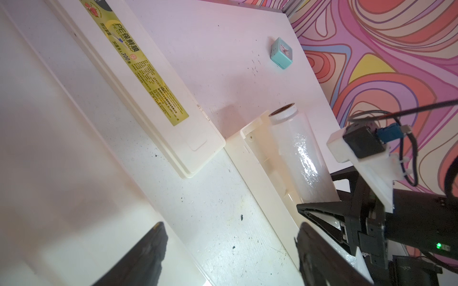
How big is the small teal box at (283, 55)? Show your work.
True size ≈ 7.6 cm
Edges: (272, 44), (291, 63)
Size in the image = √((291 - 272)² + (63 - 44)²) = 27 px
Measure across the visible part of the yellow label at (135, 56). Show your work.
True size ≈ 3.0 cm
Edges: (126, 64), (142, 52)
Size in the image = √((142 - 126)² + (64 - 52)²) = 20 px
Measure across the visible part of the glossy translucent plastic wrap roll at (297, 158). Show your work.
True size ≈ 5.3 cm
Edges: (285, 163), (319, 150)
Size in the image = √((319 - 285)² + (163 - 150)²) = 36 px
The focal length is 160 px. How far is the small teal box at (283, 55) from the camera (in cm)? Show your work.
Depth = focal length × true size / size in the image = 160 × 7.6 / 27 = 45.0 cm
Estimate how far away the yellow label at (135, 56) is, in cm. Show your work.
Depth = focal length × true size / size in the image = 160 × 3.0 / 20 = 24.0 cm
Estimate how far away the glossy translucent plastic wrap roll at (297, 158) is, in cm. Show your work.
Depth = focal length × true size / size in the image = 160 × 5.3 / 36 = 23.6 cm
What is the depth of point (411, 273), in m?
0.330
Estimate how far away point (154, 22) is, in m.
0.289
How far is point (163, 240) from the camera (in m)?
0.092
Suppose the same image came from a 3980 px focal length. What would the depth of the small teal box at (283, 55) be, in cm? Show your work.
Depth = focal length × true size / size in the image = 3980 × 7.6 / 27 = 1120.3 cm
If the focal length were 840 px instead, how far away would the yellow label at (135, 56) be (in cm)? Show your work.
Depth = focal length × true size / size in the image = 840 × 3.0 / 20 = 126.0 cm
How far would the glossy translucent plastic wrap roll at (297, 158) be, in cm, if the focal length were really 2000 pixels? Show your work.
Depth = focal length × true size / size in the image = 2000 × 5.3 / 36 = 294.4 cm
